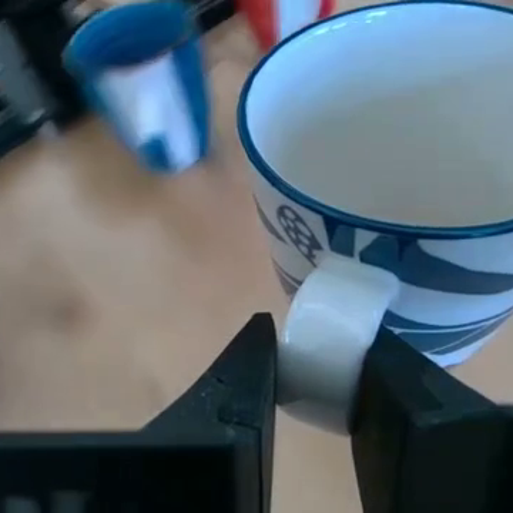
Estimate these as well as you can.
> If the blue mug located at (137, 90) were picked up and set down right beside the white handle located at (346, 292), would it have moved mostly away from the camera or toward the camera?
toward the camera
> If the white handle and the blue mug were towed in a line straight toward the camera, would the white handle be in front?
yes
> To push the white handle off the farther of the photo's left and right edges, which side of it do I poke, left or right?
right
> Suppose the blue mug slid a tiny bit left within the picture. Would its on-screen distance from the white handle grow?
yes
